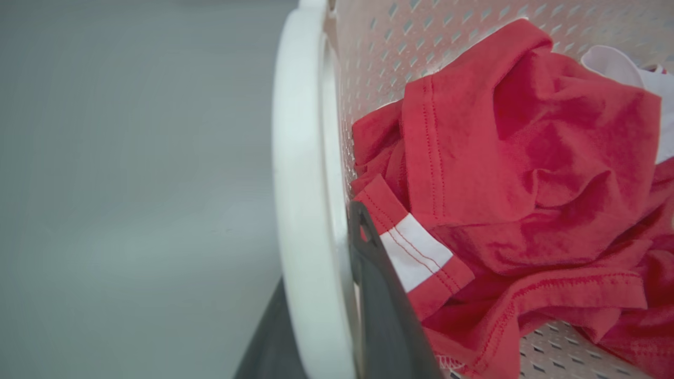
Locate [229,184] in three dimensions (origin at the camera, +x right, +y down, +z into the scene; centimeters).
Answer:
(-14.5, -2.2, 34.1)

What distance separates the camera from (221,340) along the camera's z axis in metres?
0.275

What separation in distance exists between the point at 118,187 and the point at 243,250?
0.763ft

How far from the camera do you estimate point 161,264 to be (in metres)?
0.296

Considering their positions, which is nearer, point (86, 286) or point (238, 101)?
point (86, 286)

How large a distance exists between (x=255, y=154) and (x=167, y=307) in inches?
8.76

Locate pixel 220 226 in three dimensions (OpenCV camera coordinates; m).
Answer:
(-0.141, 0.031, 0.306)

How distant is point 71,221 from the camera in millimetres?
328

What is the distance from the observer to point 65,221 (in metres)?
0.329

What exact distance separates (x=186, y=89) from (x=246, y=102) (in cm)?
9.3

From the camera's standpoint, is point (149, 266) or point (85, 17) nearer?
point (149, 266)

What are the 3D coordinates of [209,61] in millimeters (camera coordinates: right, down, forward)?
(-198, -216, 390)

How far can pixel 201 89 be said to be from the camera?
1.261 ft

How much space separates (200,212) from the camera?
326mm

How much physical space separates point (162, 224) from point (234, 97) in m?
0.209

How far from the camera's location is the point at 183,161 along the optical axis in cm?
36.7

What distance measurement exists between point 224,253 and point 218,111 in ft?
0.722

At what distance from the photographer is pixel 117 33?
0.379 m

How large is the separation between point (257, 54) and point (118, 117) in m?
0.229

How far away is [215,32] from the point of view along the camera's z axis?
0.395 m

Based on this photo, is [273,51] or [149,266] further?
[273,51]
